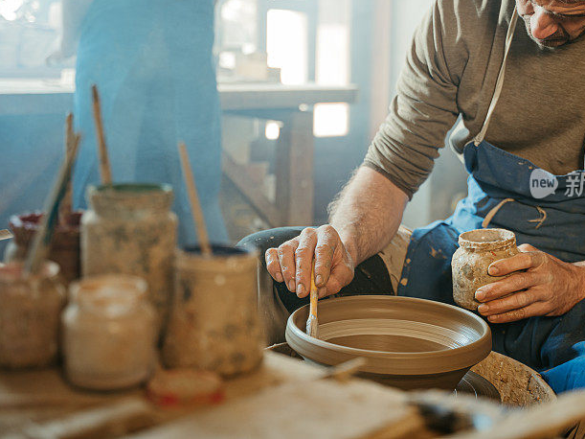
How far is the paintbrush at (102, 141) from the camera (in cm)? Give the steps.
Opposite edges: (95, 86), (106, 185)
Physical span parallel to the image plane ≈ 12.1 cm
Span in the image = √((106 - 95)² + (185 - 86)²) = 100 px
Focal length ≈ 670 px
Distance from the camera = focal length × physical span / span in the image = 670 × 12.1 / 100 = 81.1 cm
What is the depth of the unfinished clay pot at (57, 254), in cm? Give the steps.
Opposite edges: (4, 255), (80, 255)
Physical span parallel to the image plane ≈ 9.1 cm
Span in the image = 80 - 4 = 76 px
Distance from the camera = focal length × physical span / span in the image = 670 × 9.1 / 76 = 80.2 cm
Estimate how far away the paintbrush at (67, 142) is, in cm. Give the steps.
Opposite edges: (71, 112), (65, 224)
Physical span parallel to the image plane ≈ 14.2 cm
Span in the image = √((71 - 65)² + (224 - 112)²) = 112 px
Distance from the camera = focal length × physical span / span in the image = 670 × 14.2 / 112 = 84.9 cm
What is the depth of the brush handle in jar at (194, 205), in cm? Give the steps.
Opposite edges: (180, 141), (207, 256)
Physical span parallel to the image plane ≈ 12.9 cm
Span in the image = √((207 - 180)² + (256 - 141)²) = 118 px
Distance from the camera = focal length × physical span / span in the image = 670 × 12.9 / 118 = 73.2 cm
